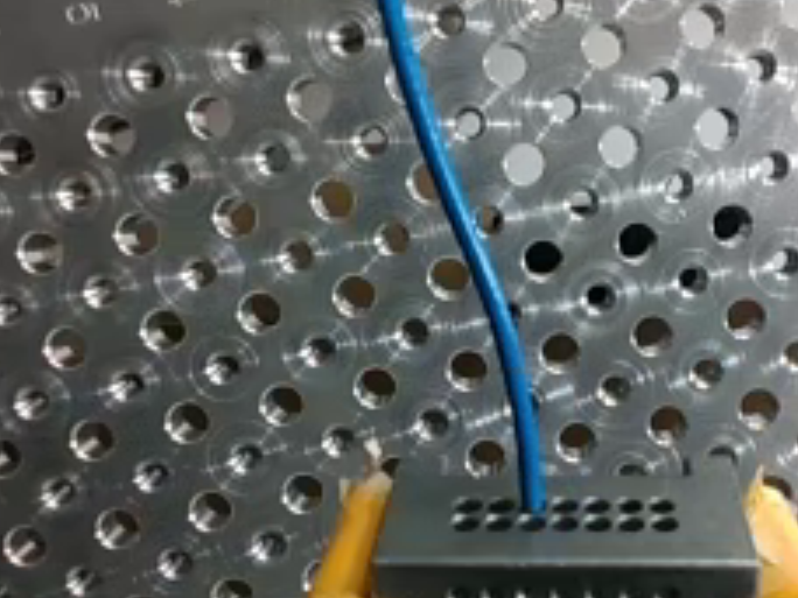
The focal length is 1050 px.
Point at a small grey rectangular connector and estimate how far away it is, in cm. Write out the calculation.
Position in the image: (635, 557)
Endpoints: (379, 548), (750, 543)
Span in the image = sqrt((750 - 379)^2 + (548 - 543)^2) = 371 px
Actual span ≈ 4.0 cm
Depth = focal length * actual span / span in the image = 1050 * 4.0 / 371 = 11.3 cm
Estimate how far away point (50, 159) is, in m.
0.21
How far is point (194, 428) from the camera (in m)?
0.23
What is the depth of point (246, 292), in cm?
21.7
